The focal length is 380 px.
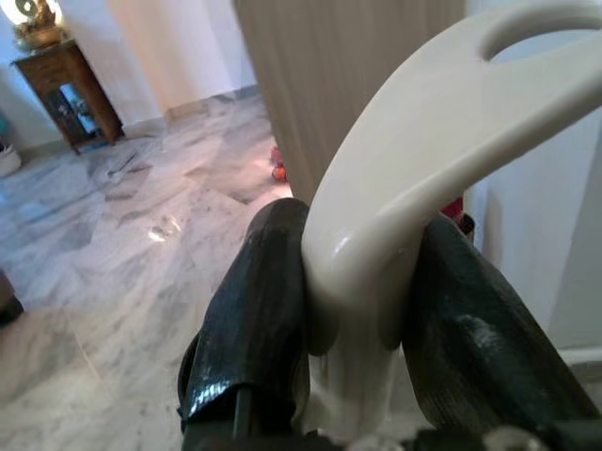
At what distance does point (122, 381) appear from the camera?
3.492 feet

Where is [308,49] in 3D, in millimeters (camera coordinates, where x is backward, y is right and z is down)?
(-836, 15, -373)

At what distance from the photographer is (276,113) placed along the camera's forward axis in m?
0.915

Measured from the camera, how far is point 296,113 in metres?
0.913

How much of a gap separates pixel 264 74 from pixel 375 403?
864 millimetres

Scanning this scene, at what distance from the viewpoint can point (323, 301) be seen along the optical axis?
64 mm

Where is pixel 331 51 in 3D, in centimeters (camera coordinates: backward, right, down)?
(-83.6, 6.6, -36.9)

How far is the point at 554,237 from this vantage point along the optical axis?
23.87 inches

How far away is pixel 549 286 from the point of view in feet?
2.141

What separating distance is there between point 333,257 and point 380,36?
2.872ft

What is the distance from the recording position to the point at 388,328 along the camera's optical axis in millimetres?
69

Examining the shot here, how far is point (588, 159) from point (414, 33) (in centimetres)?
48.1

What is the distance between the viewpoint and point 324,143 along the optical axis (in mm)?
957

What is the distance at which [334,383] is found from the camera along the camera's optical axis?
0.276 ft

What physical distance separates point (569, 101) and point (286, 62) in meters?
0.853

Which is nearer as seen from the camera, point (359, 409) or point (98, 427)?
point (359, 409)

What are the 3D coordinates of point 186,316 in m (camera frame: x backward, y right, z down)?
(-1.205, -0.364, 0.308)

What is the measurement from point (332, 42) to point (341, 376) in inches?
33.79

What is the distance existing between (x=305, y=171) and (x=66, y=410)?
3.025ft
